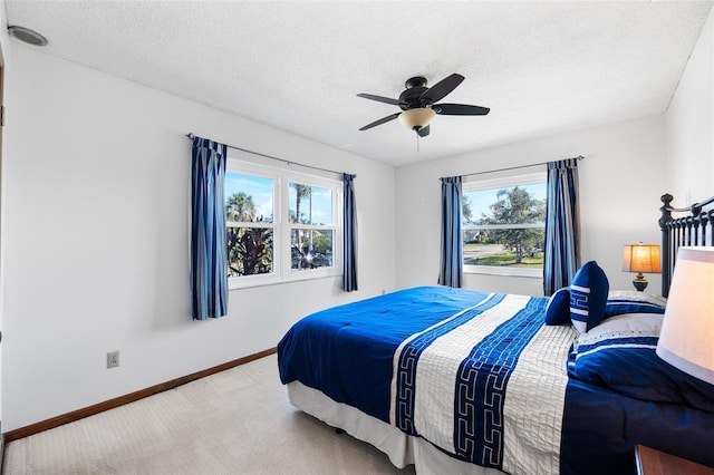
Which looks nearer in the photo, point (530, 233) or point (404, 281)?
point (530, 233)

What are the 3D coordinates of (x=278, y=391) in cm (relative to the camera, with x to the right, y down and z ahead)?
(-66, 130, 269)

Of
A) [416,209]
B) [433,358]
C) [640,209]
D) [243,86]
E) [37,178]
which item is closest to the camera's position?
[433,358]

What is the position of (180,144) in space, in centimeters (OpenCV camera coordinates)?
(-160, -84, 288)

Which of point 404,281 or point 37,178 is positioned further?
point 404,281

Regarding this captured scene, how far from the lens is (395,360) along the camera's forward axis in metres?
1.73

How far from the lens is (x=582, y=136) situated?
145 inches

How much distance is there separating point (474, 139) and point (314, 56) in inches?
99.1

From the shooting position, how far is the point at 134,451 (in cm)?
195

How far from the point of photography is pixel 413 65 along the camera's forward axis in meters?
2.29

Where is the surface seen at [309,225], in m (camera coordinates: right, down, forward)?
(-0.62, -0.15, 4.14)

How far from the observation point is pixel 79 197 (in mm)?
2336

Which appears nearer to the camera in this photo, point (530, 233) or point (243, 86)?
point (243, 86)

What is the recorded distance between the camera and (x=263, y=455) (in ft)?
6.26

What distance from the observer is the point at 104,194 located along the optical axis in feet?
8.03

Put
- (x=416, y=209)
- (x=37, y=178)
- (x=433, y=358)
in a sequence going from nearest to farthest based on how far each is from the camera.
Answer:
(x=433, y=358), (x=37, y=178), (x=416, y=209)

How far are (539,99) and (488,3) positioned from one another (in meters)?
1.50

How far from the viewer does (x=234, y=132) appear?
10.8 ft

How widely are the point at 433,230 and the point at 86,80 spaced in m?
4.21

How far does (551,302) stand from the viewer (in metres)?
2.16

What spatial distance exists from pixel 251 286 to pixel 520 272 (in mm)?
3342

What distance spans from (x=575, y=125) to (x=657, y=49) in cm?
146

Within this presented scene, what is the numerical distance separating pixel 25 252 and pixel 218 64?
1829 mm
